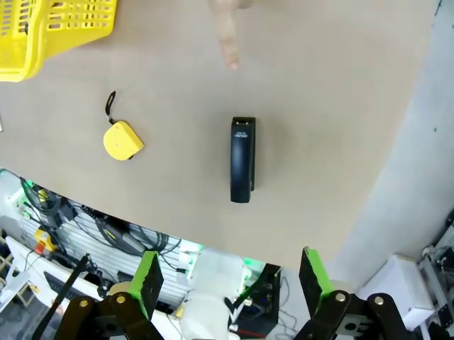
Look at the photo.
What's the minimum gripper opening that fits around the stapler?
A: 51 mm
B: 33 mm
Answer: B
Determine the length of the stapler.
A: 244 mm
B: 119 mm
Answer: B
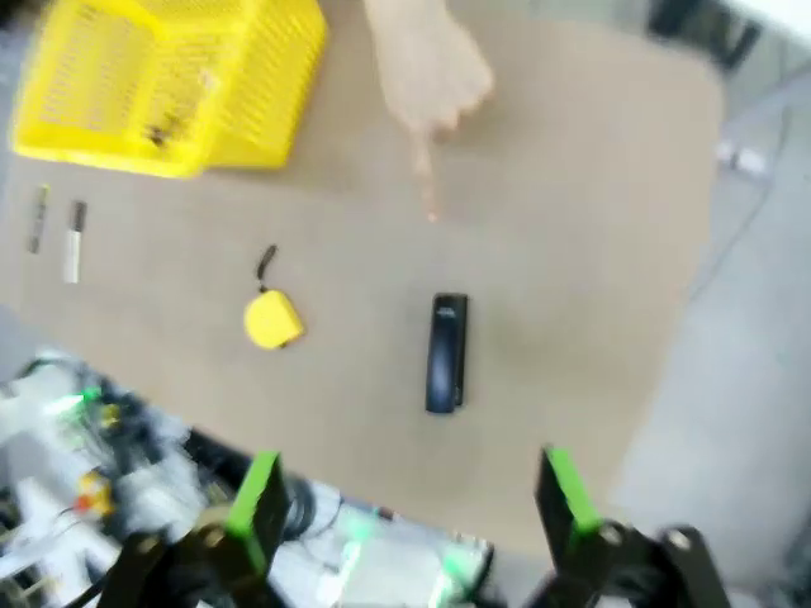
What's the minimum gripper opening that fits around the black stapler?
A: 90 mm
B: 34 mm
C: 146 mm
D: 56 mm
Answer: B
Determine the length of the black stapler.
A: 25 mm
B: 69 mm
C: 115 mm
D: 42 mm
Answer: C
